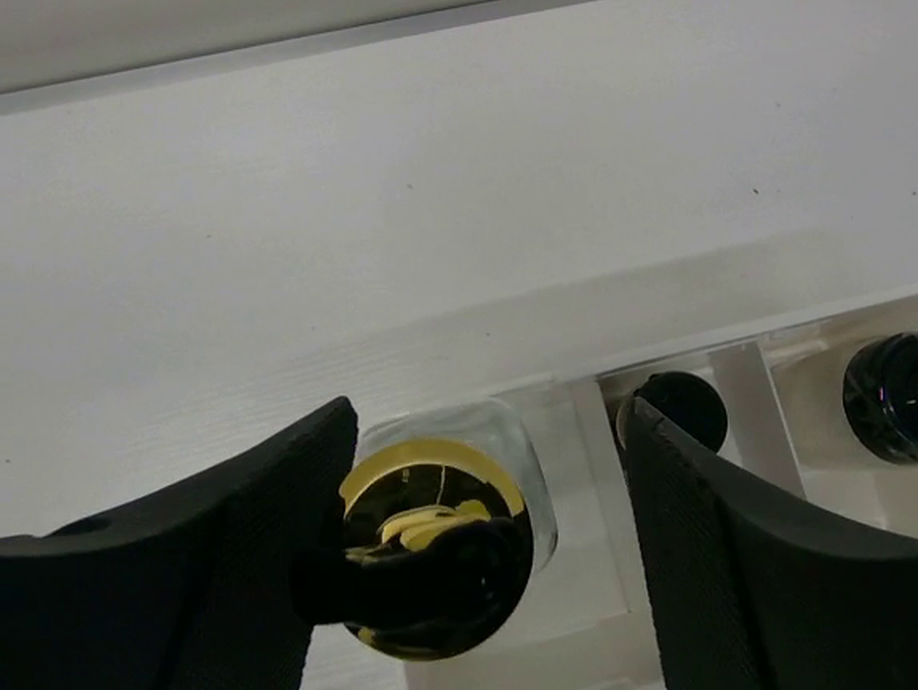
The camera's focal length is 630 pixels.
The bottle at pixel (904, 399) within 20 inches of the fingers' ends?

yes

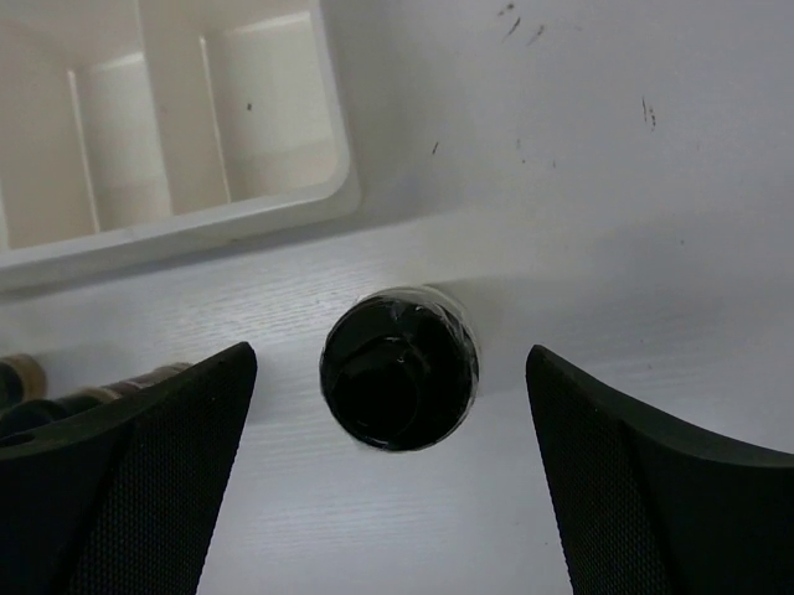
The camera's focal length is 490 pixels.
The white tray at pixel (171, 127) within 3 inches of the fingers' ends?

no

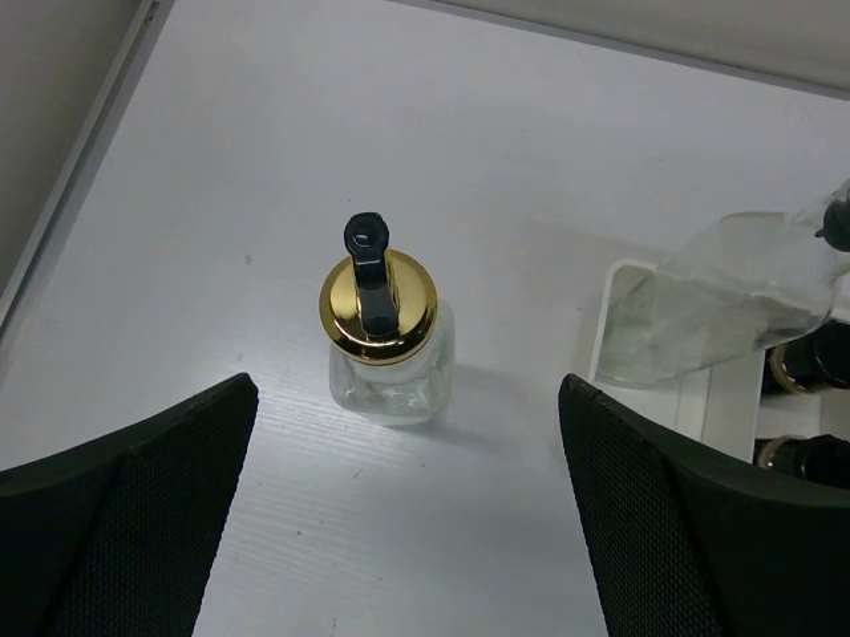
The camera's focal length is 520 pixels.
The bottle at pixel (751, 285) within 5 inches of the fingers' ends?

no

